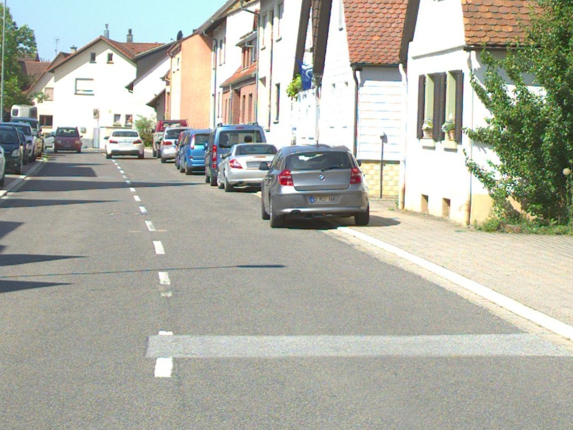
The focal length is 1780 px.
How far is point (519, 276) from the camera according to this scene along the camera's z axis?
66.6 feet

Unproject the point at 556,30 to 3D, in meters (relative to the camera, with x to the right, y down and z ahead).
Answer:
(4.57, -3.11, 30.05)

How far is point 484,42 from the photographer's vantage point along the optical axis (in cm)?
3045

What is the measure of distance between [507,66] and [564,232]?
3177 millimetres

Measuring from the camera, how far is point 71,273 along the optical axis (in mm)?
20551

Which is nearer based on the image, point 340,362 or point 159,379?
point 159,379

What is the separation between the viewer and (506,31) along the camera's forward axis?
30.6 meters

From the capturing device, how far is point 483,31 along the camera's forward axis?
30.6 meters

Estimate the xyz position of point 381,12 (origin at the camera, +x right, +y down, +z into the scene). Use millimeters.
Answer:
(2395, -5085, 44893)

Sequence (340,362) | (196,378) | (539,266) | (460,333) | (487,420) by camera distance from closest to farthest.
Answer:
(487,420) < (196,378) < (340,362) < (460,333) < (539,266)

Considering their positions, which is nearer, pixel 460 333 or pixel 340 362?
pixel 340 362

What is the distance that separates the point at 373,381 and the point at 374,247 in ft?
45.2

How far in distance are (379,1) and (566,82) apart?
16.8 metres

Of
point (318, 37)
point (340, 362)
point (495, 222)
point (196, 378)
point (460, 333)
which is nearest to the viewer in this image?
point (196, 378)

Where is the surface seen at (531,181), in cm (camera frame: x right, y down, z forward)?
(420, -57, 3050)

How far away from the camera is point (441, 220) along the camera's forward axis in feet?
106

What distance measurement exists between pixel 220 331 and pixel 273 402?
4164mm

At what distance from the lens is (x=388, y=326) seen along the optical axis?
15.3 meters

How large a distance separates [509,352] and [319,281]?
6.13 metres

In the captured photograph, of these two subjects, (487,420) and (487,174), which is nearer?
(487,420)

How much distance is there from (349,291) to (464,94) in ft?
50.4

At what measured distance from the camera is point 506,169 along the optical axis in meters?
30.7

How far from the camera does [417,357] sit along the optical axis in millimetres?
13297
